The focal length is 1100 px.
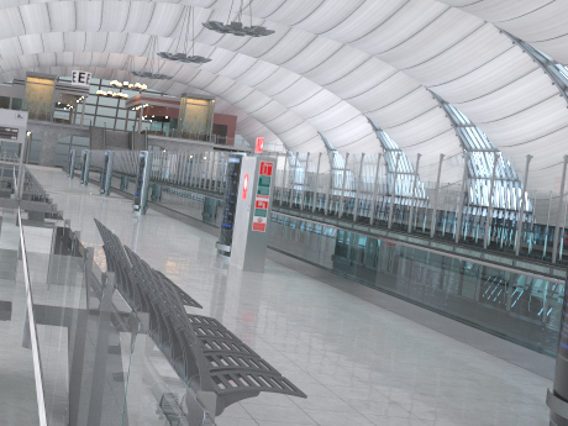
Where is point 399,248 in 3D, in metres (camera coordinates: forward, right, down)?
(14.45, 1.48, 0.46)

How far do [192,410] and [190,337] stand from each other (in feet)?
11.8

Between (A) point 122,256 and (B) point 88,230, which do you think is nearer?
(A) point 122,256

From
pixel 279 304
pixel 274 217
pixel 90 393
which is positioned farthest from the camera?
pixel 274 217

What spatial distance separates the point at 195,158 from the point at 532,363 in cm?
2978

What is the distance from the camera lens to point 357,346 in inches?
418

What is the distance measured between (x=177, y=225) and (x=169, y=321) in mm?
22620

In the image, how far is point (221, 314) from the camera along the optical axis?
11.6 m

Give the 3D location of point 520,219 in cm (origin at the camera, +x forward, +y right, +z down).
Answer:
(1459, 304, 7)

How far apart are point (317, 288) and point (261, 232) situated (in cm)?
180

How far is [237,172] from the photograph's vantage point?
18986 millimetres

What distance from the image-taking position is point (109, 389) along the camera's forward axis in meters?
3.30

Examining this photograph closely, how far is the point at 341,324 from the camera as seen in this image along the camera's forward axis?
40.0 feet

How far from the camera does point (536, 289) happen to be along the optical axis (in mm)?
10817

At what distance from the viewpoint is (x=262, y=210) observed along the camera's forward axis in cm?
1743

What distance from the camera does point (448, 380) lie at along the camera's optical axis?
9.32 metres

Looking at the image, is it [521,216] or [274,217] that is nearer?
[521,216]

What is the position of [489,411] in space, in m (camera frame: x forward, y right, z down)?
(8.19, 1.47, 1.43)

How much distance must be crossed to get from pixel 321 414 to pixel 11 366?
87.5ft

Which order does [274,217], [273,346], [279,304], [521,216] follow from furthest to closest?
1. [274,217]
2. [521,216]
3. [279,304]
4. [273,346]

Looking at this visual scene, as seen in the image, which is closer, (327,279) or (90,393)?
(90,393)

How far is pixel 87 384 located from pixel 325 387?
4406 millimetres

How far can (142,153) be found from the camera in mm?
32368
